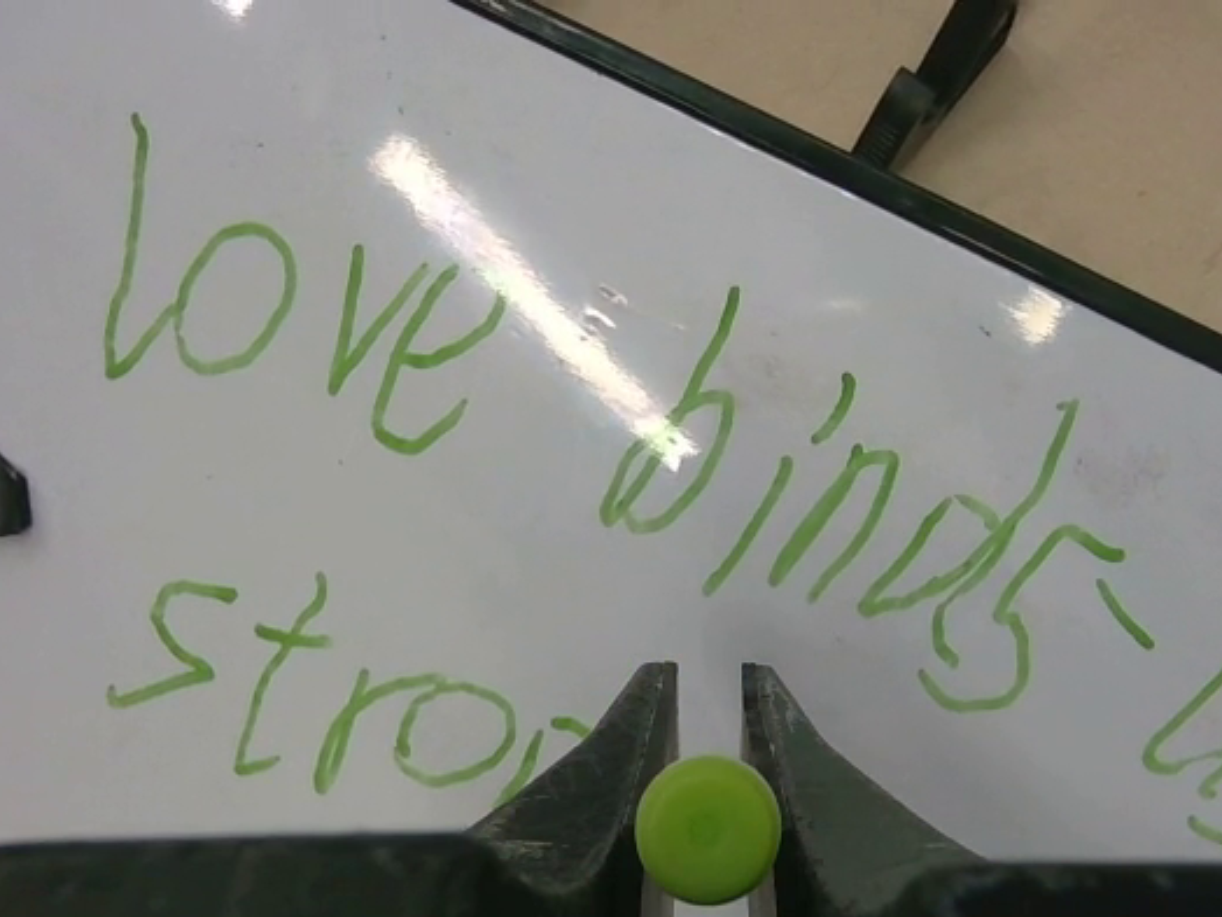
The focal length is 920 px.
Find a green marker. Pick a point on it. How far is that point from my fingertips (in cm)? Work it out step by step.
Where the fingertips would meet: at (711, 685), depth ≈ 14.9 cm
Green marker: at (705, 827), depth ≈ 8.6 cm
Forward = object depth - fingertip depth = 8.6 - 14.9 = -6.3 cm
Right of the fingertips ≈ 0.0 cm
Down from the fingertips ≈ 0.6 cm
Straight-line distance = √(forward² + right² + down²) = √((-6.3)² + 0.0² + 0.6²) = 6.3 cm
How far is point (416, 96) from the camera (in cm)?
16.5
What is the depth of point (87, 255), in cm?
17.8
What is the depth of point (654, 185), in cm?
16.4
